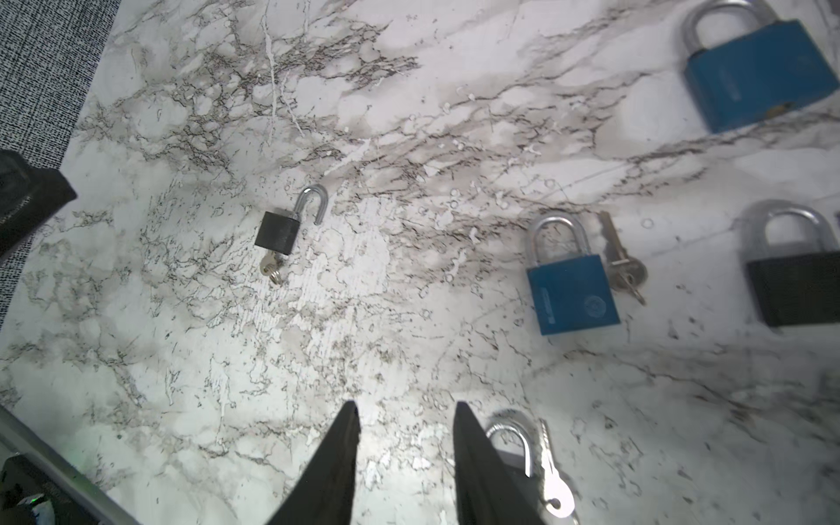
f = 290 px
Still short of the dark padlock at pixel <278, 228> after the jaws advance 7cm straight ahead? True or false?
True
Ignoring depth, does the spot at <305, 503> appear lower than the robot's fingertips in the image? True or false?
True.
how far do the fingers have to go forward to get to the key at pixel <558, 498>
The along-axis distance from the fingertips to the key at pixel <558, 498> works out to 1.8cm.
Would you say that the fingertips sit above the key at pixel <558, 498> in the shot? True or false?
True.
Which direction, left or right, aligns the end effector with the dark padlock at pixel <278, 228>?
Measured against the claw, the dark padlock at pixel <278, 228> lies left.
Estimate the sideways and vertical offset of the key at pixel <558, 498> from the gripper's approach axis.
To center the key at pixel <558, 498> on the tool axis, the gripper moves 7.8cm right and 8.4cm down.
